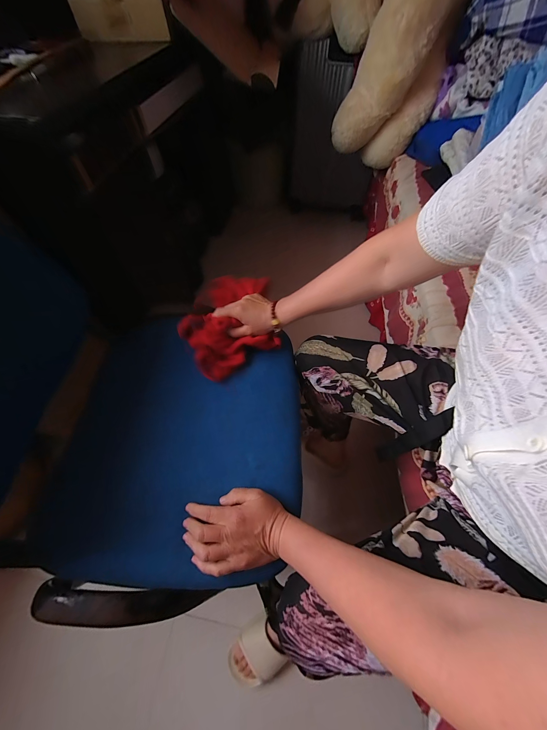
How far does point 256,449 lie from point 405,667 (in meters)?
0.28

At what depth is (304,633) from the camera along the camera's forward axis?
288mm

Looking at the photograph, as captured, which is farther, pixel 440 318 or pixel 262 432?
pixel 440 318

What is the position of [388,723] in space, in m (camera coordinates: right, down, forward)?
(0.264, 0.818, 0.590)

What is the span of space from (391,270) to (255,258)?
1.55m

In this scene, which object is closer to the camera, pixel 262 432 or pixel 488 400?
pixel 488 400

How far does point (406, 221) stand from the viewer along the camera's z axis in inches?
13.13

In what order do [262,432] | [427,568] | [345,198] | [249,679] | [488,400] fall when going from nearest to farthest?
[488,400]
[427,568]
[262,432]
[249,679]
[345,198]

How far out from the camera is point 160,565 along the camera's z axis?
13.82 inches

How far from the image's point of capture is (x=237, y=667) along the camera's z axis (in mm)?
574

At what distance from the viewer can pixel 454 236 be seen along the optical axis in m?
0.25

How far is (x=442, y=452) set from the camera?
1.257 ft

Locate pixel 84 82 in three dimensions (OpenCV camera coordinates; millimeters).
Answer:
(-491, -734, 672)

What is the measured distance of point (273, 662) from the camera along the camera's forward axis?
56.6 centimetres

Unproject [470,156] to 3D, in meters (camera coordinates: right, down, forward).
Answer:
(0.673, -0.712, 0.883)

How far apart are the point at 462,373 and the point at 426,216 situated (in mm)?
172

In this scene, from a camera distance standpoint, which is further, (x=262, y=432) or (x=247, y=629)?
(x=247, y=629)

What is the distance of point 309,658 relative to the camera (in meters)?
0.28

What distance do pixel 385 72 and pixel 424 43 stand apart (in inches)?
5.16

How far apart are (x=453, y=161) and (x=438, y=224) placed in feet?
3.38

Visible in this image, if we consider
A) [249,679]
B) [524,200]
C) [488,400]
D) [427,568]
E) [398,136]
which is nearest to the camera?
[524,200]

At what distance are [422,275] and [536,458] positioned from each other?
0.764 ft

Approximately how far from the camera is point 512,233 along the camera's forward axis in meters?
0.20
